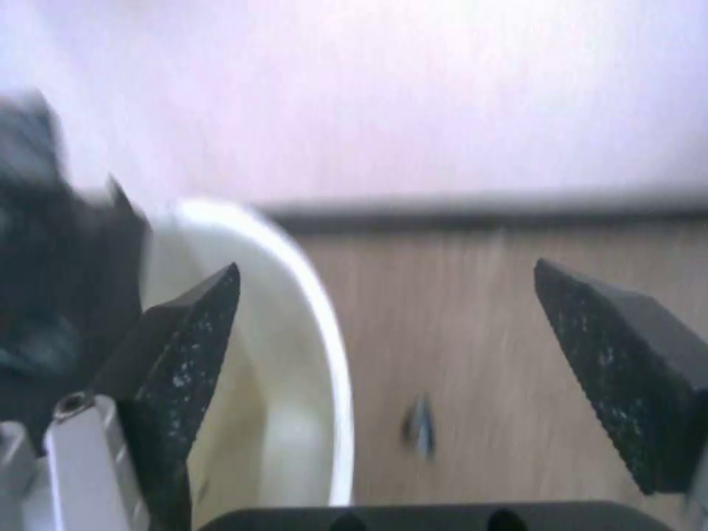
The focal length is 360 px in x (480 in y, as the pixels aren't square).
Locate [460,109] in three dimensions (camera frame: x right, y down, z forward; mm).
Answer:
(128, -141, 431)

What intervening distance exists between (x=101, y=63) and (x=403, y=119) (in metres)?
0.359

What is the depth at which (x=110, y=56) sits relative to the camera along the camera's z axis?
1.335 ft

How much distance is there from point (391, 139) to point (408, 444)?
28.8 cm

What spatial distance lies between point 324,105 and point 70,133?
13.88 inches

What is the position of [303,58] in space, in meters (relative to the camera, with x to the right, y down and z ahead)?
(-0.057, -0.174, 0.400)

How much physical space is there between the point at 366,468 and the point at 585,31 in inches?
16.74

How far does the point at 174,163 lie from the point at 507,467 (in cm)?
53.2

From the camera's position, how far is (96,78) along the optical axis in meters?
0.426

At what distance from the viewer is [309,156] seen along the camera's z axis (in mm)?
493

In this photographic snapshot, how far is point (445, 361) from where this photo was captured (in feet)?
1.519

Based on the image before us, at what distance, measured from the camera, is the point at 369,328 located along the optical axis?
49.1 cm

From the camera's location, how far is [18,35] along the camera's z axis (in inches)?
15.53

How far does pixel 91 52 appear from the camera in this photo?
15.94 inches

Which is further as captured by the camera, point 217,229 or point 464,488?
point 464,488

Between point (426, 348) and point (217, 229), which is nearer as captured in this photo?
point (217, 229)

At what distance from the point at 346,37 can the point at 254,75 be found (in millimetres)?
115

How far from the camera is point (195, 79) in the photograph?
0.423 metres

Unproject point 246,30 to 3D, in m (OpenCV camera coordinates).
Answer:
(-0.116, -0.188, 0.382)

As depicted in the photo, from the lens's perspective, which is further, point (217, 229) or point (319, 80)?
point (319, 80)

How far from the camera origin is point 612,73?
1.270ft
